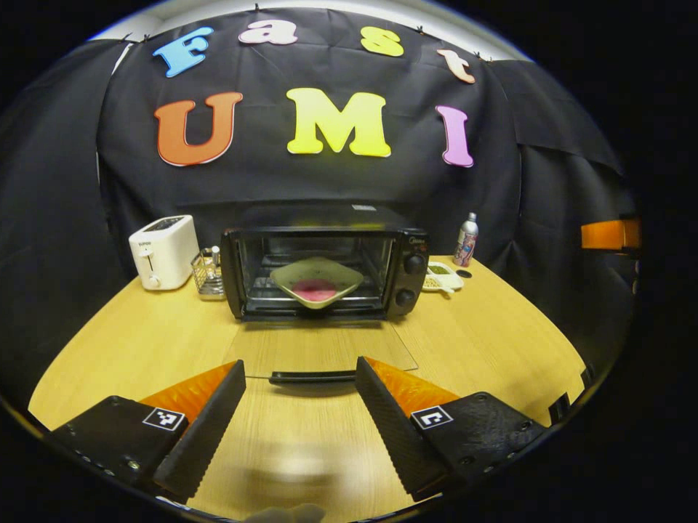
Q: How far into the scene is the black electric oven at column 324, row 217, counting from the camera (millimeters)?
A: ~396 millimeters
Q: How far into the scene is the white toaster at column 163, row 251, counting from the camera (millimeters)?
A: ~376 millimeters
Q: How far into the scene is the surface at column 243, row 202, counting from the camera (millimeters)?
A: ~633 millimeters
Q: How far into the scene is the surface at column 438, row 414, counting from the camera (millimeters)?
A: ~70 millimeters
Q: How far into the scene is the surface at column 451, row 319, counting from the camera (millimeters)?
A: ~433 millimeters
Q: How far into the scene is the surface at column 420, row 402, counting from the camera (millimeters)?
A: ~88 millimeters
Q: For this image, is the surface at column 494, row 283 less than 300 millimeters away from the camera? Write 1 for yes and 0 for no.
A: 0
